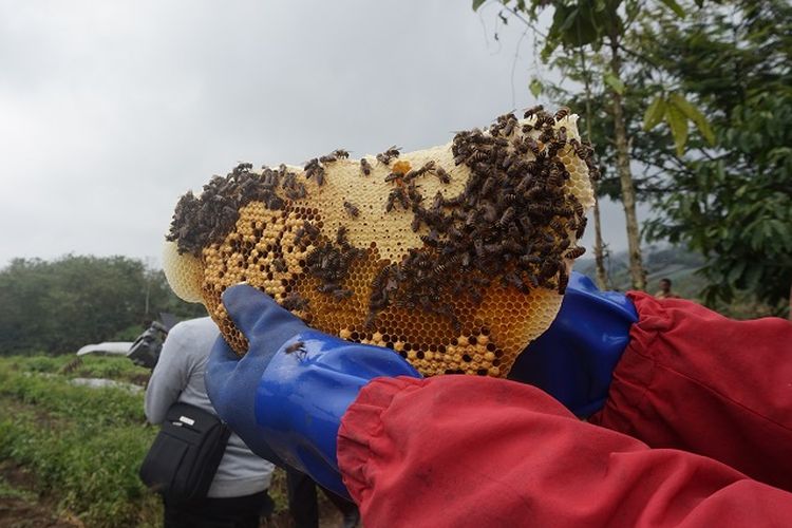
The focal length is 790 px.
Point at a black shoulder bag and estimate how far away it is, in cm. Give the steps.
Pixel: (185, 453)
Endpoints: (166, 498), (205, 411)
Apparent size = sqrt((205 - 166)**2 + (498 - 411)**2) = 95 px
True size ~ 26.0 cm
Depth = focal length * true size / apparent size = 790 * 26.0 / 95 = 216.2 cm
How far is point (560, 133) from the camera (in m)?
1.172
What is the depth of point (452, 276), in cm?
119.3
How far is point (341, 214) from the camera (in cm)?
126.6
